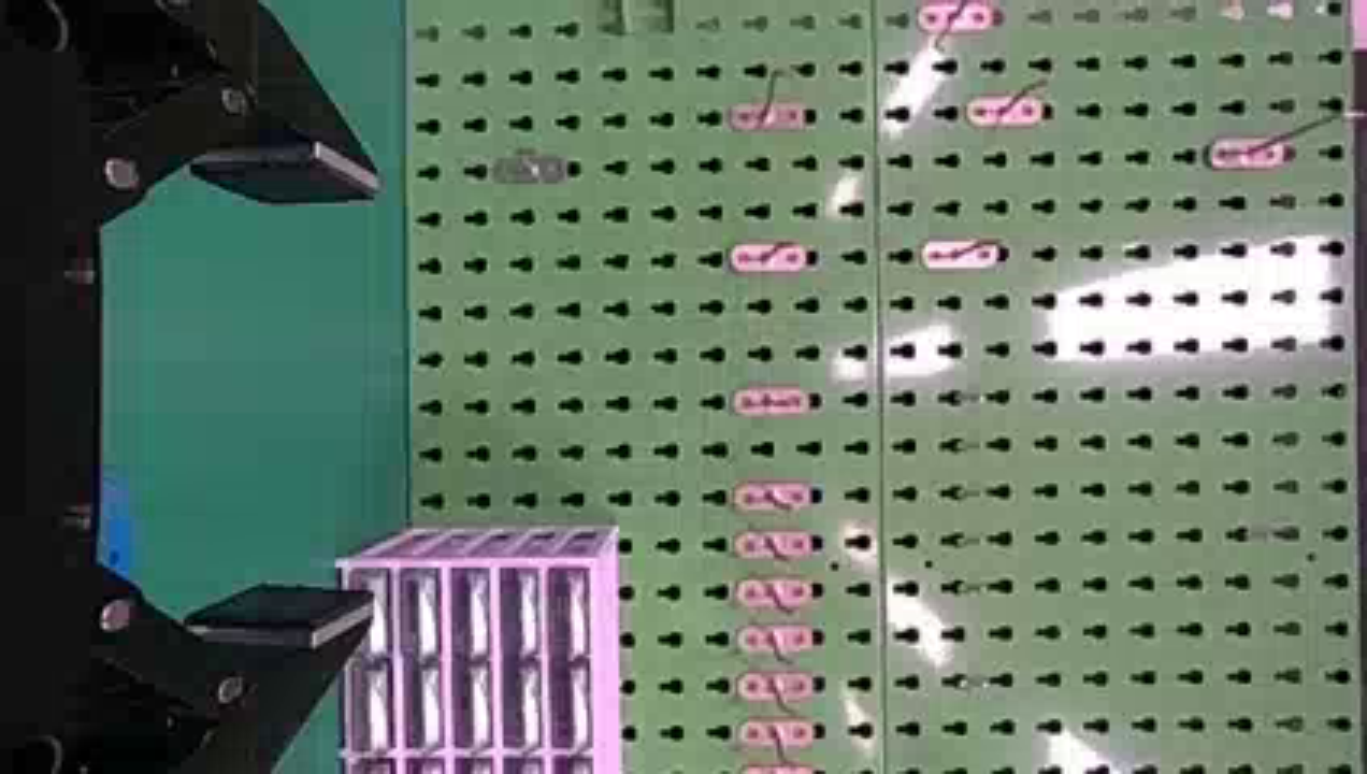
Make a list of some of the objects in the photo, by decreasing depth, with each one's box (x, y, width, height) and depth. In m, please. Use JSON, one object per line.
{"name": "pink pegboard hook", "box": [738, 719, 81, 29], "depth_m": 0.736}
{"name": "pink pegboard hook", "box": [729, 103, 80, 29], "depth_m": 0.732}
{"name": "pink pegboard hook", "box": [735, 671, 81, 32], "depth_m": 0.731}
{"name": "pink pegboard hook", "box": [738, 626, 81, 32], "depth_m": 0.731}
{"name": "pink pegboard hook", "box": [732, 387, 84, 29], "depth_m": 0.731}
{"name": "green pegboard", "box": [409, 0, 952, 774], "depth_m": 0.729}
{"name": "pink pegboard hook", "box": [732, 481, 84, 32], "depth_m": 0.729}
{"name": "pink pegboard hook", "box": [735, 532, 81, 29], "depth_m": 0.729}
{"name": "pink pegboard hook", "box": [735, 577, 84, 36], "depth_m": 0.728}
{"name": "pink pegboard hook", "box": [732, 242, 77, 32], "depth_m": 0.728}
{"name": "pink pegboard hook", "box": [922, 239, 84, 32], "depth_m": 0.727}
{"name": "pink pegboard hook", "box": [967, 97, 81, 32], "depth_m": 0.726}
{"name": "pink pegboard hook", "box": [1209, 139, 87, 32], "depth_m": 0.721}
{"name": "pink drawer organizer", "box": [339, 529, 283, 245], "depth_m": 0.575}

